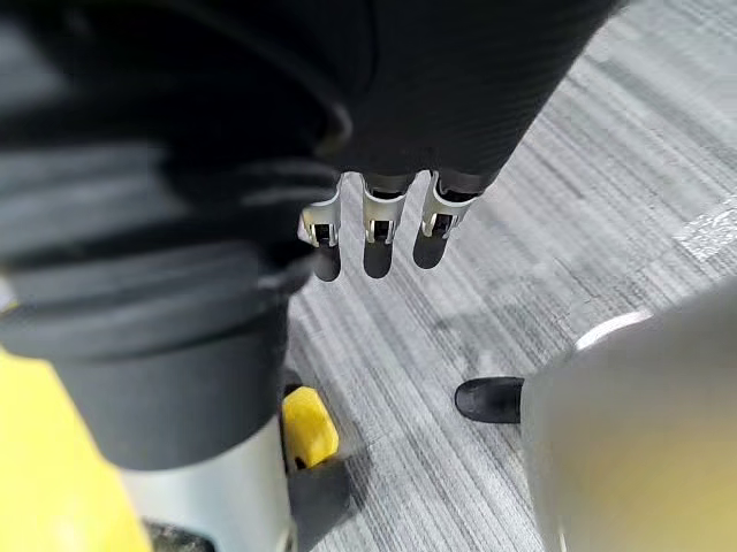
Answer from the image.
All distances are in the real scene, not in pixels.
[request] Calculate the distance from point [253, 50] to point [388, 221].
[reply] 108 mm.
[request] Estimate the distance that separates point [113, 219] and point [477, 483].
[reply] 601 mm.
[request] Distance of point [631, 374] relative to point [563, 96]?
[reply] 710 mm.
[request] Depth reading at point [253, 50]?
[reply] 44 mm.
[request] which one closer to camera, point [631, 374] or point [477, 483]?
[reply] Point [631, 374].
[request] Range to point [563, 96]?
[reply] 652 mm.
